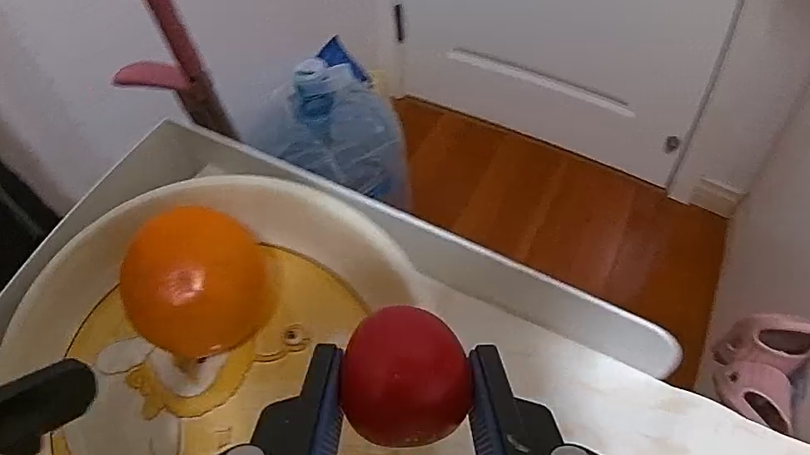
If a slot were cut just big enough for the big orange at (x=193, y=282) to pass through lying flat, could the red fruit at (x=406, y=387) also pass through it? Answer: Yes.
If the big orange at (x=193, y=282) tows the red fruit at (x=406, y=387) behind it, which way is the pair heading in the image, left or right? Answer: Left.
After swapping the red fruit at (x=406, y=387) with the big orange at (x=193, y=282), is the big orange at (x=193, y=282) on the left or right side of the red fruit at (x=406, y=387), as seen by the camera? Answer: Right.
A list sorted from nearest to farthest from the camera puts the red fruit at (x=406, y=387) before the big orange at (x=193, y=282). Is that order correct or wrong? Answer: Correct.
Holding which one near the lens would still let the robot see more of the scene, the big orange at (x=193, y=282) or the red fruit at (x=406, y=387)? Answer: The red fruit.
If a second camera were placed far out along the first camera's view direction, facing back at it, which object would it see as more distant, the red fruit at (x=406, y=387) or the big orange at (x=193, y=282)? Answer: The red fruit.
